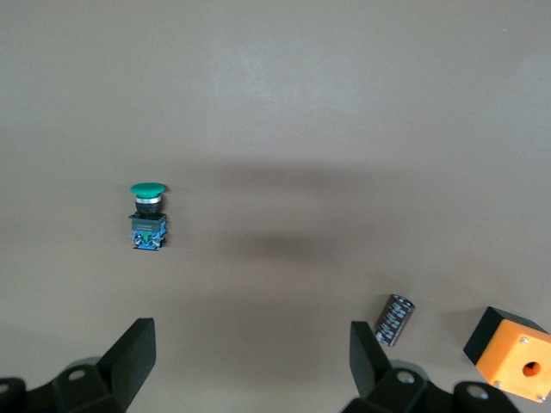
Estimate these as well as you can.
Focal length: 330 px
So how far away from us is pixel x=334, y=308 in this picture?
roughly 450 mm
Tell me how far into the scene pixel x=462, y=200 sits, measured from the camera.
roughly 411 mm
In this image, which is closer: pixel x=252, y=65 or pixel x=35, y=377?
pixel x=252, y=65
Work out how far pixel x=203, y=162 is from the camera's viewpoint.
roughly 406 mm
distance camera pixel x=58, y=157
roughly 407 mm
